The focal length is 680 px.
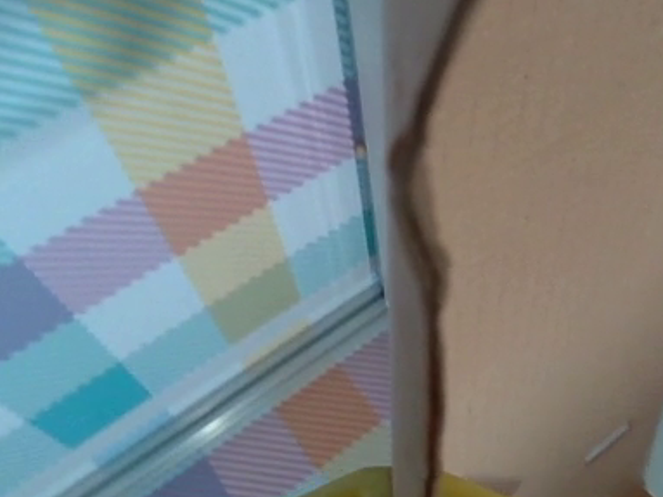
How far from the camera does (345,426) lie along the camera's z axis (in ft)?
2.45

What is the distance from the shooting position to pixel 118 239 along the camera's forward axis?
512mm

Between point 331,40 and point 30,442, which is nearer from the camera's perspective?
point 331,40

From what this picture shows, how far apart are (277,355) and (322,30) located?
0.41 meters

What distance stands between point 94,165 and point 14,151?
51 mm

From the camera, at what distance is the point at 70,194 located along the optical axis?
45.7cm

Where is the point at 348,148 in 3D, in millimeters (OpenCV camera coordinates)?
(16, -86, 585)

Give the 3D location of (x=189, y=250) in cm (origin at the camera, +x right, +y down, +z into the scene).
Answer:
(-11.4, 0.2, 56.5)

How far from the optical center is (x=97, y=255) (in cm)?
51.0

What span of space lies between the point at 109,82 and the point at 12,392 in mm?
288

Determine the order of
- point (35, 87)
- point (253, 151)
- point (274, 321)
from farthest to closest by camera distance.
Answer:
1. point (274, 321)
2. point (253, 151)
3. point (35, 87)

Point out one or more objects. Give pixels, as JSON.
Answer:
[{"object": "paper box", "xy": [624, 179]}]

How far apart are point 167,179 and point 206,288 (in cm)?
14.7

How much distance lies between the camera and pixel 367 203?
2.184ft

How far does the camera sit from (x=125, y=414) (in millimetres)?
682

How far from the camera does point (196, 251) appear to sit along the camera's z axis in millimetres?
573

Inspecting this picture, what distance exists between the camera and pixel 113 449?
2.349 feet

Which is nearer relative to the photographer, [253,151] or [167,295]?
[253,151]
